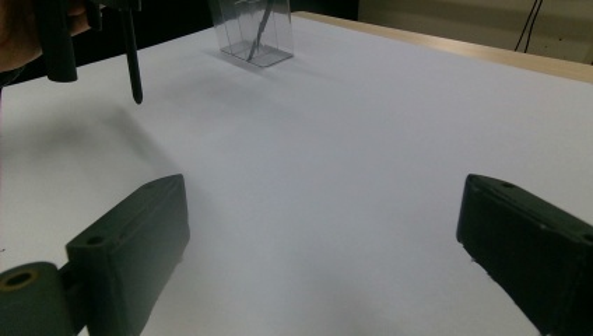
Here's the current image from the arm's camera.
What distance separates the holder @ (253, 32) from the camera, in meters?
0.394 meters.
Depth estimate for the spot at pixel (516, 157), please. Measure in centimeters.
23.2 centimeters.
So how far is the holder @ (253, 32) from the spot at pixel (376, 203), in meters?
0.292 meters.
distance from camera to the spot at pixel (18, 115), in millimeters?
396 millimeters.
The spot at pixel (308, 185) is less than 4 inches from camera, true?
Nope.
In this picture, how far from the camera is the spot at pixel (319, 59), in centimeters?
42.2 centimeters.
